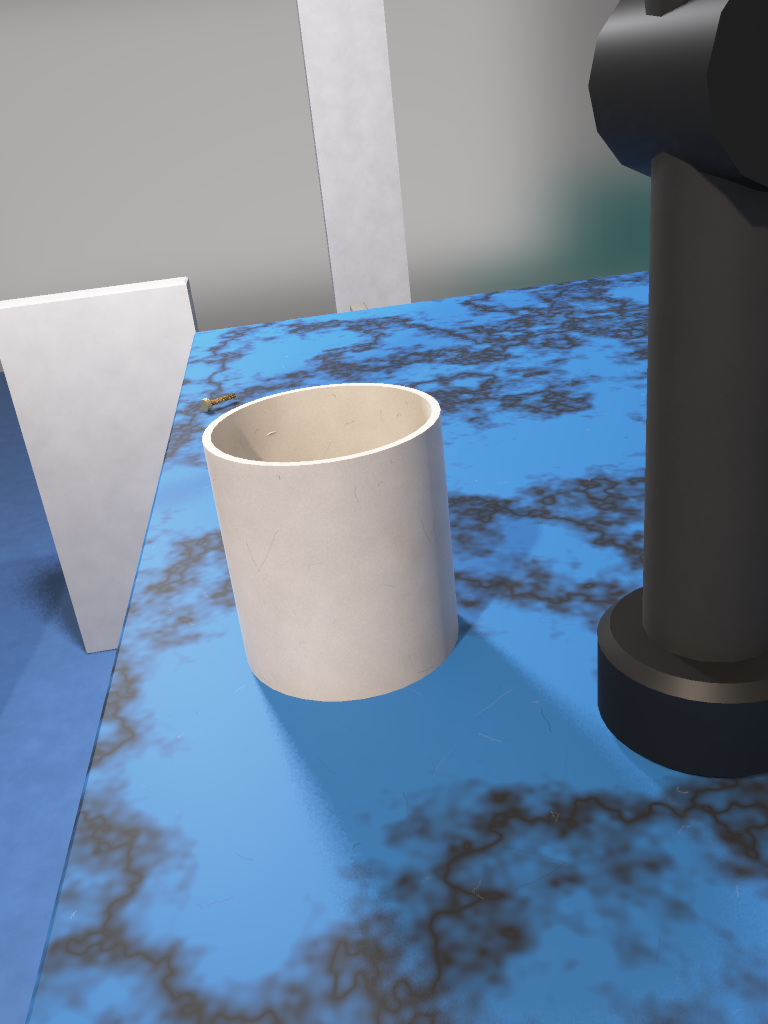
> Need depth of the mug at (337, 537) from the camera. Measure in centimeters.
Its depth is about 29.7 cm.
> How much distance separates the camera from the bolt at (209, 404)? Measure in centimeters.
65.7 cm from the camera.
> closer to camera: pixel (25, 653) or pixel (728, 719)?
Pixel (728, 719) is the nearer one.
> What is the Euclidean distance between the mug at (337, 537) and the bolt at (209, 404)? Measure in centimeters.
Roughly 38.8 cm in a straight line.
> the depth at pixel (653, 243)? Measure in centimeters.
Estimated at 23.4 cm.
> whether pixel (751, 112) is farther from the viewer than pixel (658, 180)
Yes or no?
no
